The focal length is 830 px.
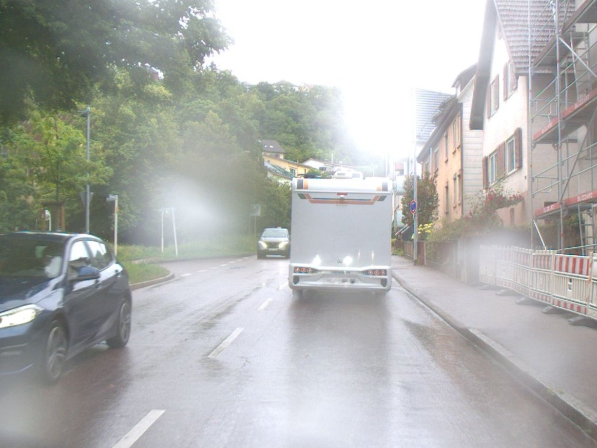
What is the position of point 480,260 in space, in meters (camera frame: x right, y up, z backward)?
(5.26, -1.01, -23.92)

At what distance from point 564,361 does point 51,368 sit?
17.7 feet

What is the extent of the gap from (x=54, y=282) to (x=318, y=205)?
31.7 ft

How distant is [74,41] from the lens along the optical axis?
12.4 metres

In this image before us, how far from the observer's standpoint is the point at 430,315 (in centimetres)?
1533

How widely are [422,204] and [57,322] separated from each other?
37715 mm

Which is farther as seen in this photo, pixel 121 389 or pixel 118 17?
pixel 118 17

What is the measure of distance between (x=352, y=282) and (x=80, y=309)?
925 centimetres

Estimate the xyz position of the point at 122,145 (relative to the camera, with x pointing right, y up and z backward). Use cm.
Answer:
(-1252, 536, -5930)

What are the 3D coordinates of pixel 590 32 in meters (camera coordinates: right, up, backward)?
(7.04, 4.40, -19.90)

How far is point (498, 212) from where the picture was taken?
87.9ft

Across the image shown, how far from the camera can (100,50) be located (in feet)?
41.4

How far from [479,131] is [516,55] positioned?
13.1m

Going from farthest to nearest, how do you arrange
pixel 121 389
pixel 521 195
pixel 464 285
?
pixel 521 195, pixel 464 285, pixel 121 389

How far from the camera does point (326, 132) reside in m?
17.6

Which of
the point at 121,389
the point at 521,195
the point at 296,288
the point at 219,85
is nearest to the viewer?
the point at 121,389

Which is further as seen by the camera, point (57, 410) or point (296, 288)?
point (296, 288)

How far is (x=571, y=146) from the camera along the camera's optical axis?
2696cm

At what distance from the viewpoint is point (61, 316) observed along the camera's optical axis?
8.23 metres

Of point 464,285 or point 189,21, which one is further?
point 464,285

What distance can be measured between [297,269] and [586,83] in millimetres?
9364

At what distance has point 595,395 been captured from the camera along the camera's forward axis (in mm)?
7233

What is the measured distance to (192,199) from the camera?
1981 inches
